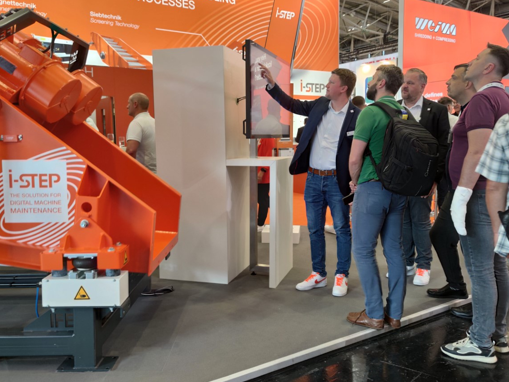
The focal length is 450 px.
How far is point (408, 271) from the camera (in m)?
4.126
